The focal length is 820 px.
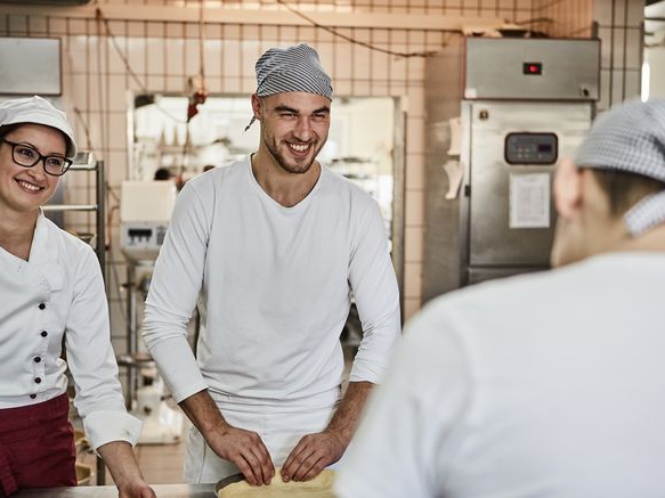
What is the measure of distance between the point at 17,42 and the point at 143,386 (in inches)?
85.5

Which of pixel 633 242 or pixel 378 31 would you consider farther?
pixel 378 31

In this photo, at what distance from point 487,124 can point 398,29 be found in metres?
1.17

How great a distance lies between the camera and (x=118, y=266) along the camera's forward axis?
17.1ft

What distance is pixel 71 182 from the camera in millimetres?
4984

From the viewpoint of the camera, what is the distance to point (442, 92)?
4760mm

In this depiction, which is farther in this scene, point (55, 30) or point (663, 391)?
point (55, 30)

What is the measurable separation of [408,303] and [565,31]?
195cm

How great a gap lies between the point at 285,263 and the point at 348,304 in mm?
200

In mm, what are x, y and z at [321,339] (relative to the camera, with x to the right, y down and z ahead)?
(-29, 226, 2062)

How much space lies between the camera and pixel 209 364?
205 centimetres

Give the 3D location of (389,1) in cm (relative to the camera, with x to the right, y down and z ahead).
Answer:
(36, -157, 521)

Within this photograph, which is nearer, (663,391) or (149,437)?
(663,391)

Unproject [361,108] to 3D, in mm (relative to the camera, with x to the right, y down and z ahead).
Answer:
(271, -1332, 7813)

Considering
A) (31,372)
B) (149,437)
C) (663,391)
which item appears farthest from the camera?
(149,437)

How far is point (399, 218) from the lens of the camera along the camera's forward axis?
5.40 m

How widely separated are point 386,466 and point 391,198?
15.3ft

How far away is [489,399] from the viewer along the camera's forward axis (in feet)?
2.50

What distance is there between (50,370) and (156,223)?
2.73 metres

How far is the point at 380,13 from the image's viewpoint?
5181 mm

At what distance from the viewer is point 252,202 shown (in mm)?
2060

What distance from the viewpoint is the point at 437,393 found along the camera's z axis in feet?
2.57

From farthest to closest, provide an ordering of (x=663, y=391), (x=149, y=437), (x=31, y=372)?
(x=149, y=437) → (x=31, y=372) → (x=663, y=391)
